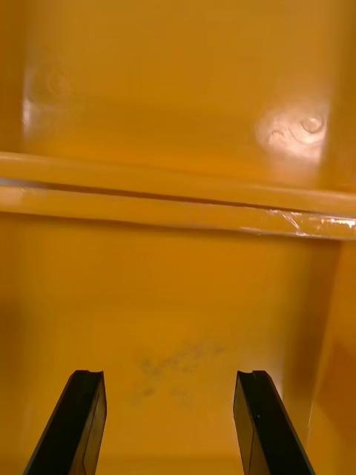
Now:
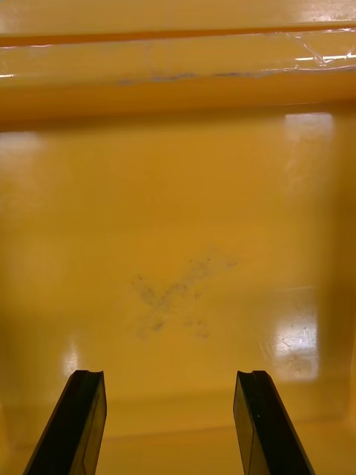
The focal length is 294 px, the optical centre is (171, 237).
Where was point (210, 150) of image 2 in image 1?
[213, 257]
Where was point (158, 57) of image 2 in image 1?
[194, 214]
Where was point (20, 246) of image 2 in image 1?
[46, 310]
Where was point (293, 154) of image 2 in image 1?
[275, 268]
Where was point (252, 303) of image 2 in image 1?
[229, 381]
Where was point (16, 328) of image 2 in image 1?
[24, 380]
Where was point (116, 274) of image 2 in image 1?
[122, 344]
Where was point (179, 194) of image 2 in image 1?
[184, 287]
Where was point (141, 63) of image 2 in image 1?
[182, 216]
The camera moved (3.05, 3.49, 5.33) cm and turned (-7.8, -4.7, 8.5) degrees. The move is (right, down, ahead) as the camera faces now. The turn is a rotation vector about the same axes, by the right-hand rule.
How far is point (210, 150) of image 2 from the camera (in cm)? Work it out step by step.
In image 1: (213, 257)
Lens distortion: small
Without the rotation = (213, 257) rotated by (7.8, 4.7, -8.5) degrees = (238, 209)
Parallax in y = 209 - 150 = 59 px
Pixels from centre = 209 - 237 = -28 px
Depth = (focal length × move down - pixels from centre × move ahead) / parallax = (294 × 3.49 - (-28) × 5.33) / 59 = (1026.06 - (-149.24)) / 59 = 1175.3 / 59 = 19.9 cm
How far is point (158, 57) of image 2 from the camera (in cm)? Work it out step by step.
In image 1: (194, 214)
Lens distortion: small
Without the rotation = (194, 214) rotated by (7.8, 4.7, -8.5) degrees = (212, 168)
Parallax in y = 168 - 57 = 111 px
Pixels from centre = 168 - 237 = -69 px
Depth = (focal length × move down - pixels from centre × move ahead) / parallax = (294 × 3.49 - (-69) × 5.33) / 111 = (1026.06 - (-367.77)) / 111 = 1393.83 / 111 = 12.6 cm
